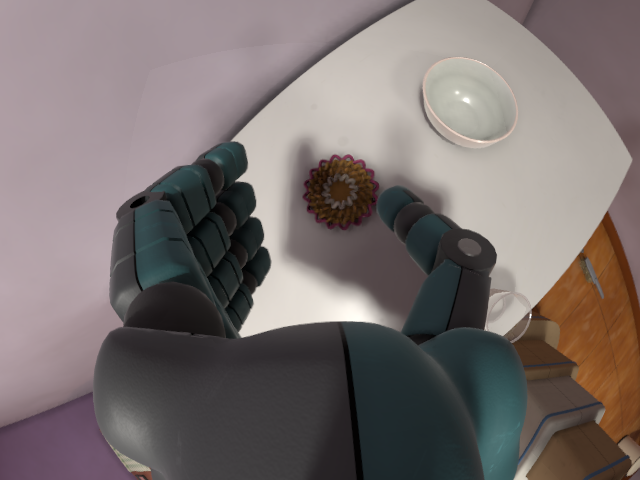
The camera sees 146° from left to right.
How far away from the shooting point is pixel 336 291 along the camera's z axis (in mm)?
278

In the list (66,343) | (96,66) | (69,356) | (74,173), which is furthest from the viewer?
(69,356)

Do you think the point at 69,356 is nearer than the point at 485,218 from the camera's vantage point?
No

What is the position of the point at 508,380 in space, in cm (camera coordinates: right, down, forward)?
(3.9, 2.9, 3.6)

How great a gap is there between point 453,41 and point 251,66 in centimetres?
27.3

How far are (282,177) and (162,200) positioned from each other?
0.221 metres

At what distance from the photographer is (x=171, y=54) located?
6.41 inches

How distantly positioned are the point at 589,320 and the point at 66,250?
1979 millimetres

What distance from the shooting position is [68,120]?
0.421 ft

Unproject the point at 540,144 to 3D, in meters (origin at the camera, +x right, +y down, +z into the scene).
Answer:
(0.272, -0.118, 0.210)

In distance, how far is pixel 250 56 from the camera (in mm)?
228

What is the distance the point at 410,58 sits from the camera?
252 millimetres

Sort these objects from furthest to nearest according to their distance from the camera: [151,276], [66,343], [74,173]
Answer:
[66,343] > [74,173] > [151,276]

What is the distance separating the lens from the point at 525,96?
21.1 cm

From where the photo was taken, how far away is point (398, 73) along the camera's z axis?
0.842ft

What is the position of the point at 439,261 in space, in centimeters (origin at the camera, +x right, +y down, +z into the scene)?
(5.9, 1.1, 11.4)

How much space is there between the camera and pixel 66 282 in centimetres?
26.1

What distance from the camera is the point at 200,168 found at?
108 mm

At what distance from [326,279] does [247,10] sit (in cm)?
30.6

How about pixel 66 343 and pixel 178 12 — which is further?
pixel 66 343

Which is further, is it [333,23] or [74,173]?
[333,23]

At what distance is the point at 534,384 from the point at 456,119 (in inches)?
31.12

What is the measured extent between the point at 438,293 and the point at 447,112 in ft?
0.802
